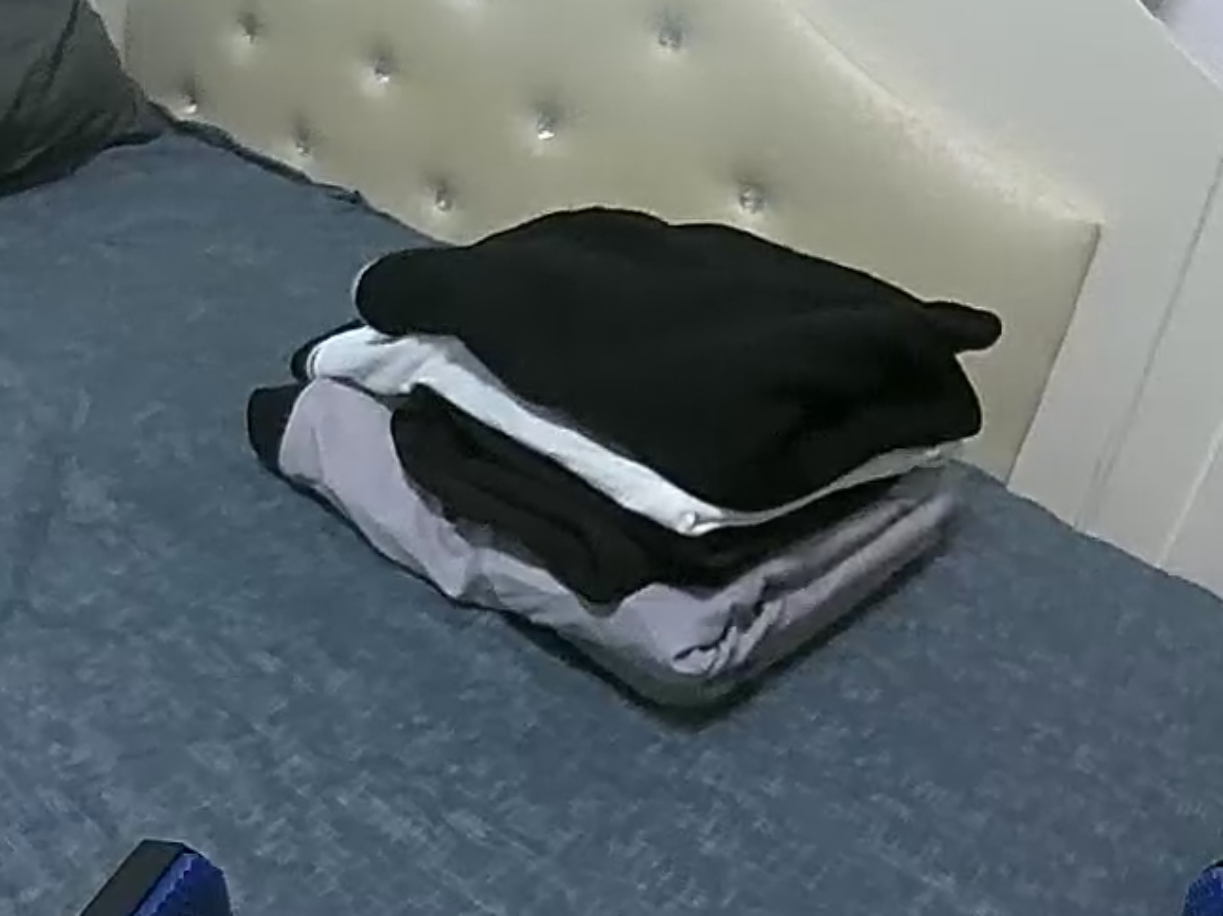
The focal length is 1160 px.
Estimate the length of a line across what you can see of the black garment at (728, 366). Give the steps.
Physical span ≈ 34.1 cm
Edge pixels: (389, 254), (951, 440)
Apparent span = √((951 − 389)² + (440 − 254)²) = 592 px
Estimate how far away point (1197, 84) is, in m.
0.678
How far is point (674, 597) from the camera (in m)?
0.552
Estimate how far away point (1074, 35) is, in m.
0.708
